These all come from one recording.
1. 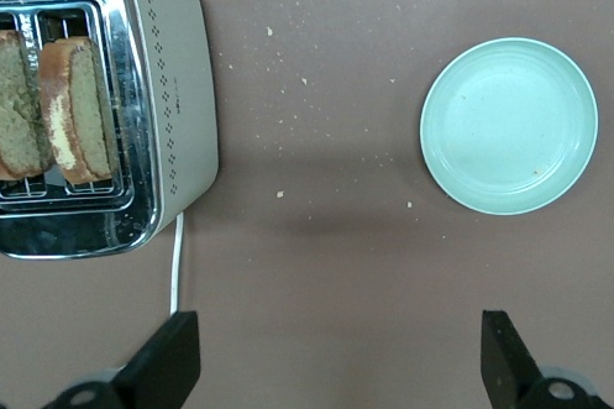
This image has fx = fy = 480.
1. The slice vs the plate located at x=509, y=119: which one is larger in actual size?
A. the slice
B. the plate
B. the plate
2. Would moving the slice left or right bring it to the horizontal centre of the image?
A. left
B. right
B. right
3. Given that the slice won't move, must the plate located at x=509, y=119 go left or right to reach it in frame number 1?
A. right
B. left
B. left
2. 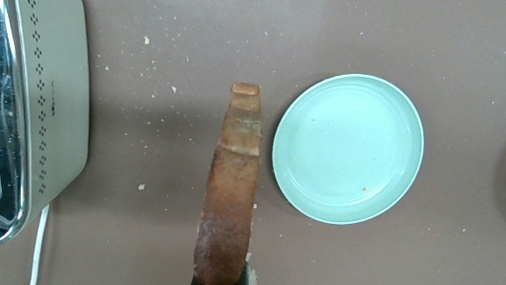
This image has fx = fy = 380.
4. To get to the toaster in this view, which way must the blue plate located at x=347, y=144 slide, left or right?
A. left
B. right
A. left
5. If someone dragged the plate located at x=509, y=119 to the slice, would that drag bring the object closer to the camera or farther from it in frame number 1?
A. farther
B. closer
B. closer
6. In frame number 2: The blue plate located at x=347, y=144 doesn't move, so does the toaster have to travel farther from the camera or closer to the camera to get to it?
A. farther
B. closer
A. farther
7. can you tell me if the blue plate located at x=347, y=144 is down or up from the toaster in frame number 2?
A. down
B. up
A. down
